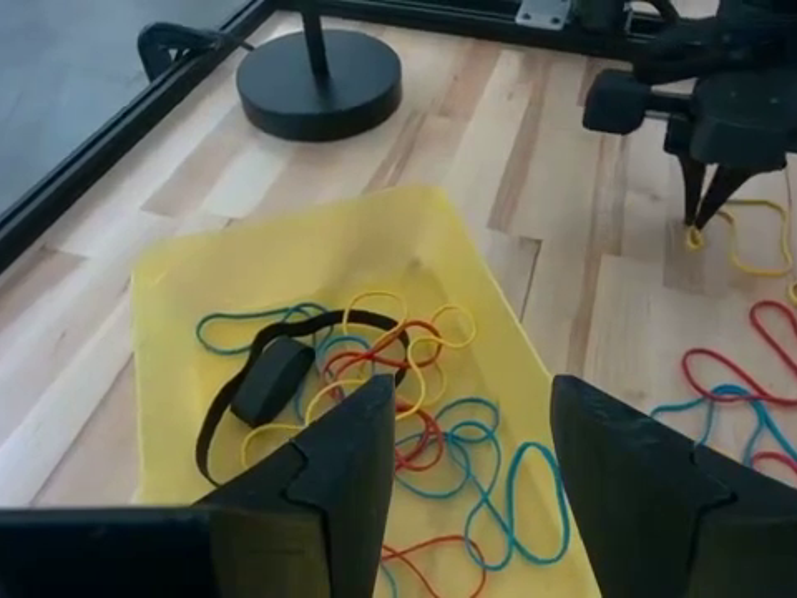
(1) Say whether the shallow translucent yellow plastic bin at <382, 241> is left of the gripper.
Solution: Yep
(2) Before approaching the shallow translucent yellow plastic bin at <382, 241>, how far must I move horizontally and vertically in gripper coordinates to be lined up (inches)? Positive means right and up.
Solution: (-2, -1)
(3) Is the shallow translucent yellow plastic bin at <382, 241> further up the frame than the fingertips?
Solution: Yep
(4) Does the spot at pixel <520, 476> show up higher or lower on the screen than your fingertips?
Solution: Lower
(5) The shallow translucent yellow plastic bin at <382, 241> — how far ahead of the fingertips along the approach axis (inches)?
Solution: 10
